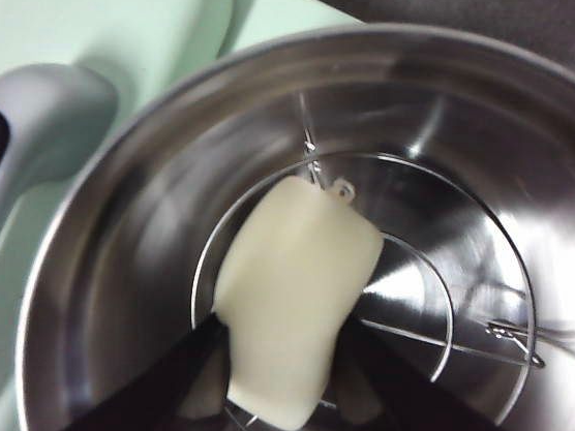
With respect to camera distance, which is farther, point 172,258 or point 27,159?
point 172,258

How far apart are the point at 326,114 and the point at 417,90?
1.12 inches

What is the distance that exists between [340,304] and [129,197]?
0.224 feet

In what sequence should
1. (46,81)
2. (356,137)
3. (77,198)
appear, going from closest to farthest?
(77,198), (46,81), (356,137)

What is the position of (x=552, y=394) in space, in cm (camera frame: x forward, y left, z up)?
(15.3, -8.5, -5.8)

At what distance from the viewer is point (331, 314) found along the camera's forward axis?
11.1 cm

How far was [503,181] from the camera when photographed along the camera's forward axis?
147 mm

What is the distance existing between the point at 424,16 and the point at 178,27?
13.1cm

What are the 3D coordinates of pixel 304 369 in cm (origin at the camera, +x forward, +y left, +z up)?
(11.3, -0.4, -3.7)

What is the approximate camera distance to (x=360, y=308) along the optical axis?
158 millimetres

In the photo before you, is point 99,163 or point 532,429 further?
point 532,429

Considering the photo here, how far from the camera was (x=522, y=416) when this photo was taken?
0.510 feet

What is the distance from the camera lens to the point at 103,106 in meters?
0.143

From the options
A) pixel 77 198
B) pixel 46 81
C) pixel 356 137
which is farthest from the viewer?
pixel 356 137

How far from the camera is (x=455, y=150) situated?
148 mm

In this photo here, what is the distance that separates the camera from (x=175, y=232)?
0.157 metres

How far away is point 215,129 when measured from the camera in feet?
0.482

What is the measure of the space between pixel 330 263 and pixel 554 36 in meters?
0.177

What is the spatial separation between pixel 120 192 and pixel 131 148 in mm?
13

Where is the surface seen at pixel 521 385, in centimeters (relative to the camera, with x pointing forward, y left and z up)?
(15.4, -7.6, -5.5)

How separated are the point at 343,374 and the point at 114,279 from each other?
0.076 meters

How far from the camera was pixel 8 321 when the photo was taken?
0.159 m

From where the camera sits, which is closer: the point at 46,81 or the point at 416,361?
the point at 46,81
